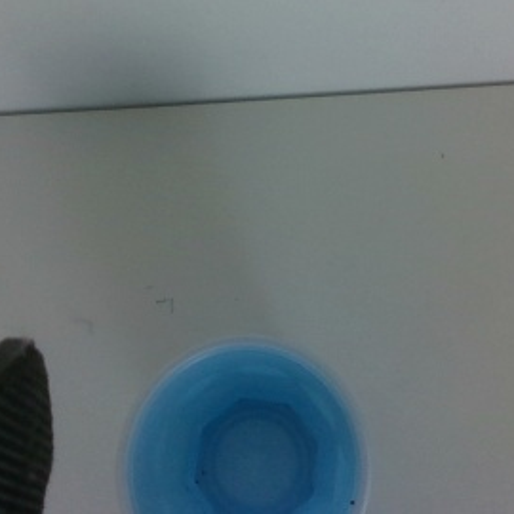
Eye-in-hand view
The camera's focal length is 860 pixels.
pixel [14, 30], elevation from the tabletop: 7.1 centimetres
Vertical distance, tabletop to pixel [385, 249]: 0.0 centimetres
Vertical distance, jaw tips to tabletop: 22.0 centimetres
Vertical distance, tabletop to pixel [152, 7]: 8.1 centimetres
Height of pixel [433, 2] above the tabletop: 7.0 centimetres
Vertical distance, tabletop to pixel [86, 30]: 6.7 centimetres
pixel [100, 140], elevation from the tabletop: 0.0 centimetres
